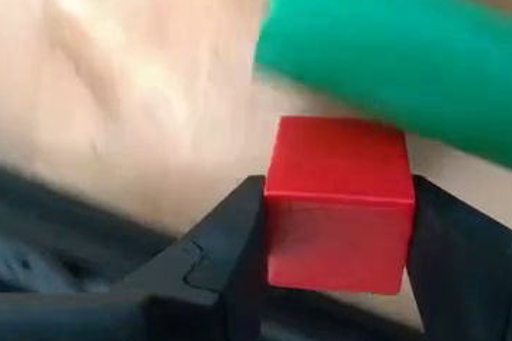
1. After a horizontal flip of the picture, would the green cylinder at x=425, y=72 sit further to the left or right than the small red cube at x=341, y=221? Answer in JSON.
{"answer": "left"}
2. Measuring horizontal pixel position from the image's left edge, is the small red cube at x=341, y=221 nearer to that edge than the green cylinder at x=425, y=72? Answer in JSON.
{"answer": "yes"}
